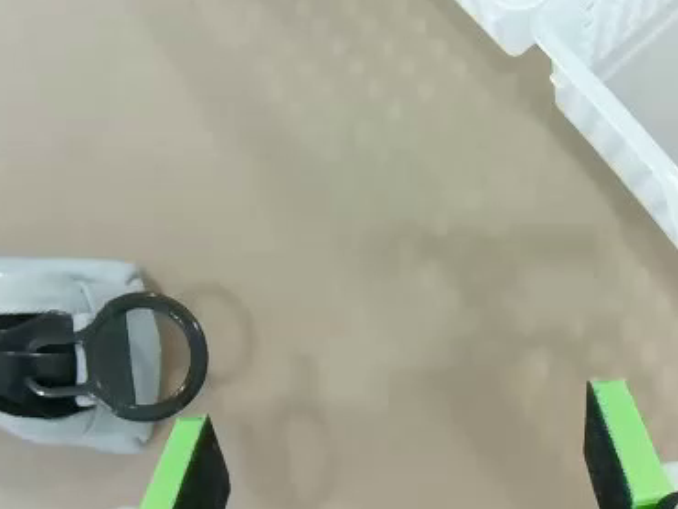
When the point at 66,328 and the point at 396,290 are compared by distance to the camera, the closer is the point at 66,328.
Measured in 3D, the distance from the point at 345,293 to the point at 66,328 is 4.1 inches.
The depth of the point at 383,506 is 9.5 inches.
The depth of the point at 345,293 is 9.9 inches.
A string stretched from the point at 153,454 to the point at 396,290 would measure 4.9 inches.
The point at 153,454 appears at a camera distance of 10.4 inches.
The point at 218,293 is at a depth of 10.3 inches.
